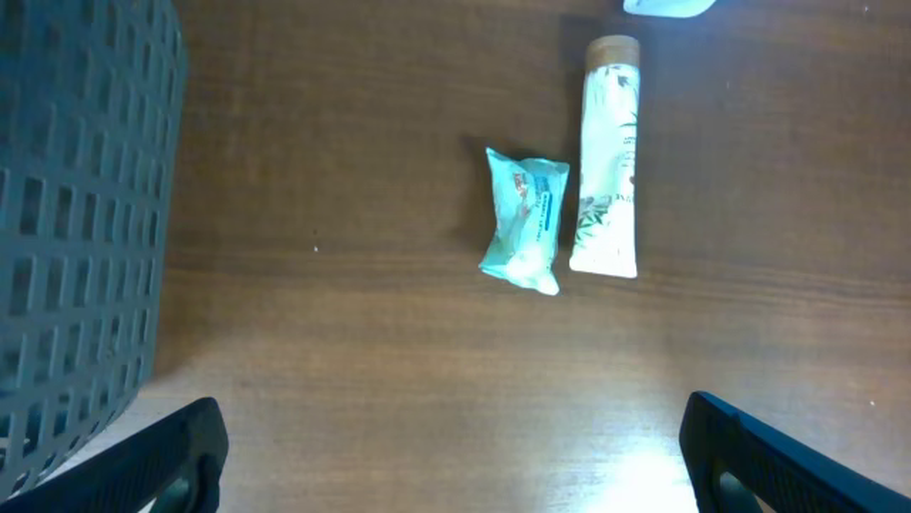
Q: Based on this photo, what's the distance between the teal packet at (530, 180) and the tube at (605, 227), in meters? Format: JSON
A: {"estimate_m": 0.077}
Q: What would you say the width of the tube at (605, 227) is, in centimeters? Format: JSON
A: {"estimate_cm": 4.5}
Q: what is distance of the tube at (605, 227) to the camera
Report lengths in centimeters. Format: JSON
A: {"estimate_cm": 40.0}
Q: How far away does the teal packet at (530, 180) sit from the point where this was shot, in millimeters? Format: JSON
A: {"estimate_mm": 400}
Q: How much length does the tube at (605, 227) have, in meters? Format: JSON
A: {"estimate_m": 0.222}
